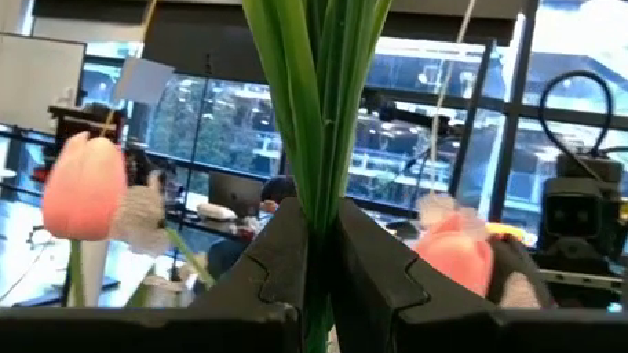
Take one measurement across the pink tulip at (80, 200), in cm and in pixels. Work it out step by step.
Physical span ≈ 4.4 cm
Opposite edges: (68, 237), (101, 138)
Apparent span = sqrt((101 - 68)^2 + (237 - 138)^2) = 104 px
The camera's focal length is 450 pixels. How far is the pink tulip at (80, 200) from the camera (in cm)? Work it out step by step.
Distance from the camera = focal length * physical span / apparent span = 450 * 4.4 / 104 = 19.0 cm
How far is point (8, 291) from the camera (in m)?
2.722
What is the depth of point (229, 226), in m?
2.069
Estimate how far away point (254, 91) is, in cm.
357.5
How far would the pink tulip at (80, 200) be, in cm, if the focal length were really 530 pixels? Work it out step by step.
Distance from the camera = focal length * physical span / apparent span = 530 * 4.4 / 104 = 22.4 cm
